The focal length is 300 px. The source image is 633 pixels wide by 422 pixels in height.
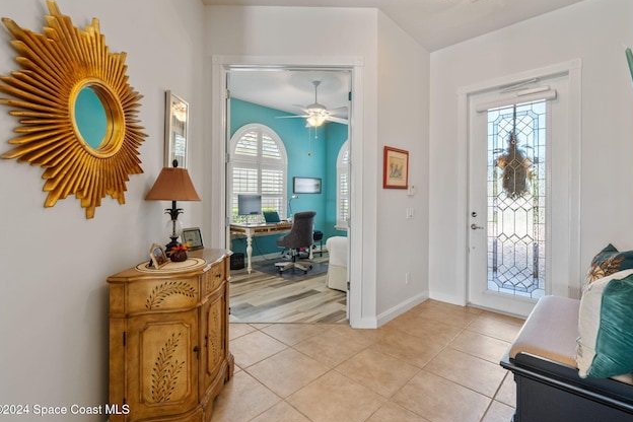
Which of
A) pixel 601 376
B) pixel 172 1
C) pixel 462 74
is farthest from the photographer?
pixel 462 74

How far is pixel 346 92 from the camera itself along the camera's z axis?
210 inches

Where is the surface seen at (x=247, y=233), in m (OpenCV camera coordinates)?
(-1.19, 0.39, 5.09)

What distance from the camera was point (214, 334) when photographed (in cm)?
181

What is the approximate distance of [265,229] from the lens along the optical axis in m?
5.33

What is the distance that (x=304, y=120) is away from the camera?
6.98 m

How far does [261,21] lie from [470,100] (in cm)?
244

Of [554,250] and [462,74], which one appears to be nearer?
[554,250]

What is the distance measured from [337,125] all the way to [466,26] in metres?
4.28

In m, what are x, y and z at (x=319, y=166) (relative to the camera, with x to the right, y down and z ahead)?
(0.06, -1.09, 7.34)

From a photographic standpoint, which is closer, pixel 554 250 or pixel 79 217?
pixel 79 217

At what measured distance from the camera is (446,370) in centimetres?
215

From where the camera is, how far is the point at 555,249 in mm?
2932

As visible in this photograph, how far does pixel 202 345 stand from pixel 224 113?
2.03 m

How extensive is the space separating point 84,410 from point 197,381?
0.50 meters

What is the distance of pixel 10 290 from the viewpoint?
3.54 feet

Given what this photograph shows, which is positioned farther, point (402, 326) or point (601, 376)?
point (402, 326)

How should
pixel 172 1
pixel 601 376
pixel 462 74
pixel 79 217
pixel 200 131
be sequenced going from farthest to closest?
pixel 462 74 > pixel 200 131 > pixel 172 1 > pixel 79 217 > pixel 601 376

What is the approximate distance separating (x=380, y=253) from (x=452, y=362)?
3.62ft

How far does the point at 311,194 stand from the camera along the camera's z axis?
717cm

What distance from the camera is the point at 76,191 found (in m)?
1.35

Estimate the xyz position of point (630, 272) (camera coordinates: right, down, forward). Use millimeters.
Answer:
(1167, 228, 1102)

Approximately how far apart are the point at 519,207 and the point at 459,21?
2.03 metres
